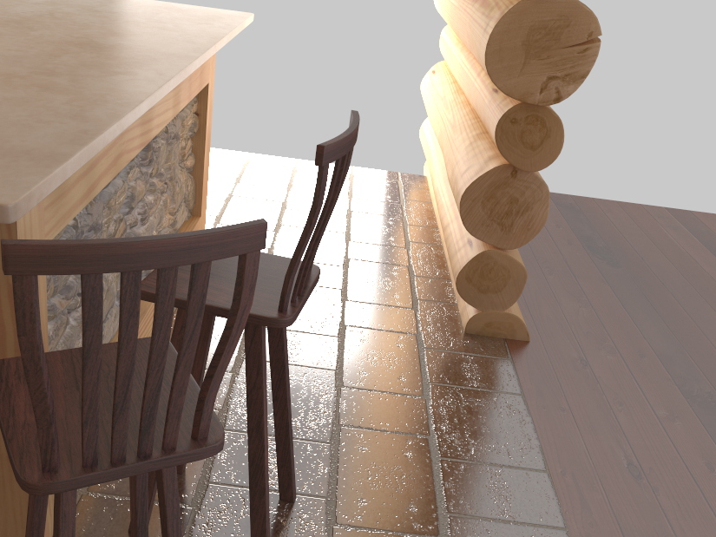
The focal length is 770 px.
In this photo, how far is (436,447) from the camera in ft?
9.73

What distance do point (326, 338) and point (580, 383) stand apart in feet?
3.86

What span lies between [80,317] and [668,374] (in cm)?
274

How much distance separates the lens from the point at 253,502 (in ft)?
7.29

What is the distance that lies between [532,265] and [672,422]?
160 centimetres

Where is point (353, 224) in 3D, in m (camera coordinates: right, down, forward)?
(-0.03, -0.29, 5.02)

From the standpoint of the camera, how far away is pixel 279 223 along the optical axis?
4.86 metres

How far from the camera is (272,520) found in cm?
248

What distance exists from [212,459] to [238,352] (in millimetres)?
738

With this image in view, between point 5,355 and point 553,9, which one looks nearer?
point 5,355

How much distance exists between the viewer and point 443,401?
3.26m

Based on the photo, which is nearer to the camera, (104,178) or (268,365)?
(104,178)

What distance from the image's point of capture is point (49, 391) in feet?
4.00

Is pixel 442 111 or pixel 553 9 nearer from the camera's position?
pixel 553 9

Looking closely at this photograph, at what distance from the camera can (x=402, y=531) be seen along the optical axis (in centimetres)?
252

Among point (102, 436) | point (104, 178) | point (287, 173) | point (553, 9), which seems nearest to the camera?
point (102, 436)

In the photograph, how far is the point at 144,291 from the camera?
6.45ft

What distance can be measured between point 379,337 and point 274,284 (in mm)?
1642

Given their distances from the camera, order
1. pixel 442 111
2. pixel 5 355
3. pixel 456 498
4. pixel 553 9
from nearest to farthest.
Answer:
pixel 5 355
pixel 456 498
pixel 553 9
pixel 442 111

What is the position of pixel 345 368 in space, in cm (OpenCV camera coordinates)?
(-5, 44, 339)

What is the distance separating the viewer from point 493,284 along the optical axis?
374cm

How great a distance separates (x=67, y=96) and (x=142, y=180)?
0.96 m

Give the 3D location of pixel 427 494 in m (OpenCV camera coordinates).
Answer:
(0.24, 0.79, 2.71)
